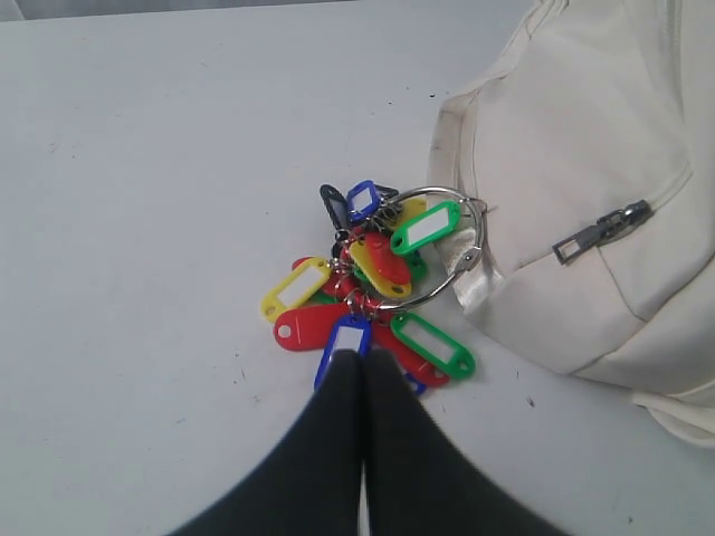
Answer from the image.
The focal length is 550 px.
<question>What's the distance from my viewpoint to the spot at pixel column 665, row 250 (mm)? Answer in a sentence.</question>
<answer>From the lens, the spot at pixel column 665, row 250 is about 204 millimetres away.</answer>
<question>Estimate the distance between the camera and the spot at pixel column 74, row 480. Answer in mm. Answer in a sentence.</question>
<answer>The camera sees the spot at pixel column 74, row 480 at a depth of 237 millimetres.</answer>
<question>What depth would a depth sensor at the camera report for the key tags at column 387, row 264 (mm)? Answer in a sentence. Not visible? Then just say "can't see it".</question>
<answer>The key tags at column 387, row 264 sit 301 millimetres from the camera.</answer>
